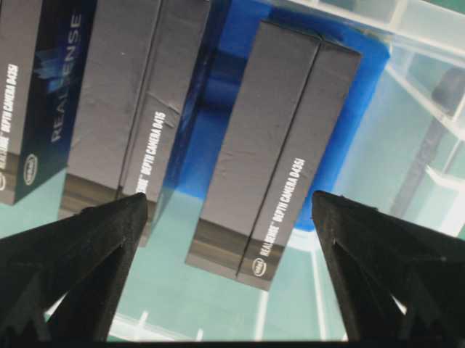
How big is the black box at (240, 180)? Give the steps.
Real size ≈ 14.4 cm
Edges: (210, 271), (290, 30)
Size in pixels = √((290 − 210)² + (271 − 30)²) = 254 px
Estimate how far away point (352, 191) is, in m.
0.315
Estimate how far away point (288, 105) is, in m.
0.239
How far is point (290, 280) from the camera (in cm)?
33.8
